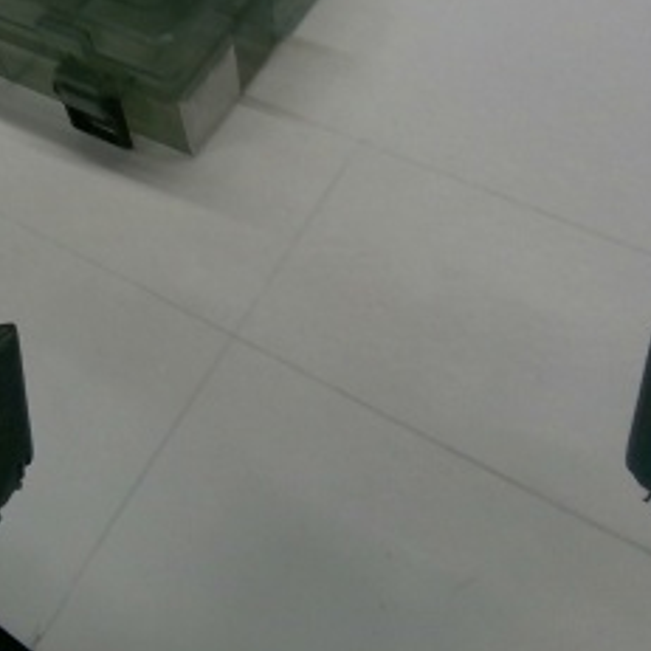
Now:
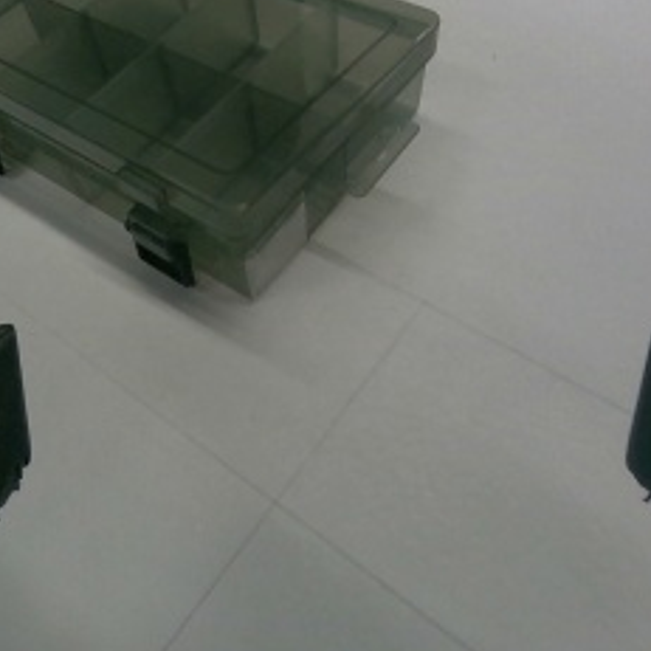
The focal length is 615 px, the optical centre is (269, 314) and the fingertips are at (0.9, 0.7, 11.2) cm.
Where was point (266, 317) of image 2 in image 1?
[208, 170]
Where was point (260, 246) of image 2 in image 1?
[193, 90]
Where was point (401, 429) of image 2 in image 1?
[348, 256]
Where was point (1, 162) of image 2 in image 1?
out of view
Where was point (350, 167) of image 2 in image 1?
[275, 11]
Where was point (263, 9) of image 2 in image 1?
out of view
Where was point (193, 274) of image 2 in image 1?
[129, 136]
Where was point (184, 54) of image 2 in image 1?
out of view
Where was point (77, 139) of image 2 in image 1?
out of view
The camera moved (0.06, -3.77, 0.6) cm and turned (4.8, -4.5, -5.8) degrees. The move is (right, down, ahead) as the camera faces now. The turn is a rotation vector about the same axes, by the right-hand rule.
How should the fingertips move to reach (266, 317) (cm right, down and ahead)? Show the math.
In image 1: (208, 170)
Lens distortion: small
With the camera's turn undone = (208, 170) rotated by (-4.8, 4.5, 5.8) degrees = (269, 221)
Shift in y = 221 − 317 = -96 px
Pixels from centre = 221 − 314 = -93 px
Depth = (focal length × move down − pixels from centre × move ahead) ÷ shift = (615 × (-3.77) − (-93) × 0.6) ÷ (-96) = (-2318.55 − (-55.8)) ÷ (-96) = -2262.75 ÷ (-96) = 23.6 cm
Right of the camera = (x − centre x) × depth ÷ focal length = (266 − 269) × 23.6 ÷ 615 = -0.1 cm
Down from the camera = (y − centre y) × depth ÷ focal length = (317 − 314) × 23.6 ÷ 615 = 0.1 cm
Offset = (right, down, depth) − fingertips = (-0.1, 0.1, 23.6) − (0.9, 0.7, 11.2) = (-1.0, -0.6, 12.4) cm
Is that point where the fingertips would close? no
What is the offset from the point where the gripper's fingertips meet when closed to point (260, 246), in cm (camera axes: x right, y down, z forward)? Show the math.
In image 1: (193, 90)
Lens distortion: small
With the camera's turn undone = (193, 90) rotated by (-4.8, 4.5, 5.8) degrees = (263, 144)
Shift in y = 144 − 246 = -102 px
Pixels from centre = 144 − 314 = -170 px
Depth = (focal length × move down − pixels from centre × move ahead) ÷ shift = (615 × (-3.77) − (-170) × 0.6) ÷ (-102) = (-2318.55 − (-102)) ÷ (-102) = -2216.55 ÷ (-102) = 21.7 cm
Right of the camera = (x − centre x) × depth ÷ focal length = (260 − 269) × 21.7 ÷ 615 = -0.3 cm
Down from the camera = (y − centre y) × depth ÷ focal length = (246 − 314) × 21.7 ÷ 615 = -2.4 cm
Offset = (right, down, depth) − fingertips = (-0.3, -2.4, 21.7) − (0.9, 0.7, 11.2) = (-1.2, -3.1, 10.5) cm
Is that point where the fingertips would close? no
